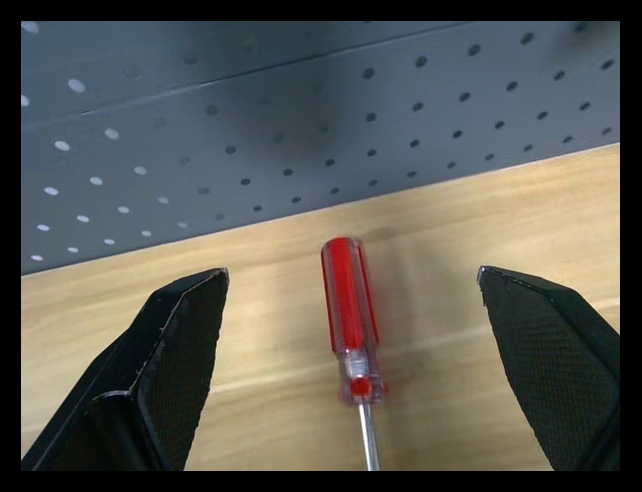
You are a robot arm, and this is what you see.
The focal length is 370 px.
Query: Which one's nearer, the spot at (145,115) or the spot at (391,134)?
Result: The spot at (145,115)
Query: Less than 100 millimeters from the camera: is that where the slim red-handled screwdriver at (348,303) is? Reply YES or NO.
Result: NO
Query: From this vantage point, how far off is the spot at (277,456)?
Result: Around 172 millimeters
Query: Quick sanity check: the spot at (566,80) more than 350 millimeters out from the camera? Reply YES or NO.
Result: NO
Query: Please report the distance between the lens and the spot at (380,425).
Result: Around 173 millimeters
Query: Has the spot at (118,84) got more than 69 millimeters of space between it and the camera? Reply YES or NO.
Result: YES
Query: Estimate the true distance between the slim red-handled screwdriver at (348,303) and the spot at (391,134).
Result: Around 96 millimeters
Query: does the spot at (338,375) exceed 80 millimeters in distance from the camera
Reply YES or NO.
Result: YES
